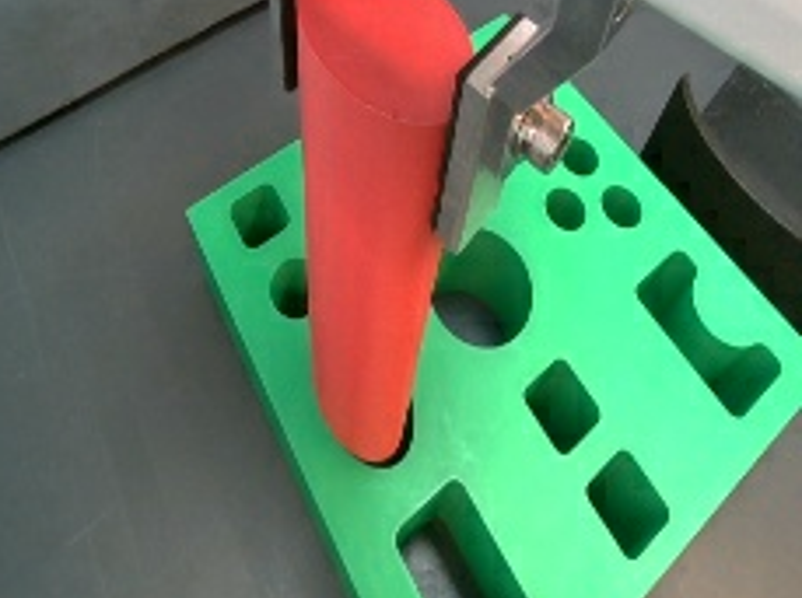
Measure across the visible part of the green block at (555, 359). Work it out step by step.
Real size ≈ 23.3 cm
Edges: (303, 471), (745, 276)
Apparent size = √((745 - 303)² + (471 - 276)²) = 483 px
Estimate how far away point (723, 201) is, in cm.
30.3
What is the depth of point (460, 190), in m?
0.12
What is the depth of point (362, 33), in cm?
12.9
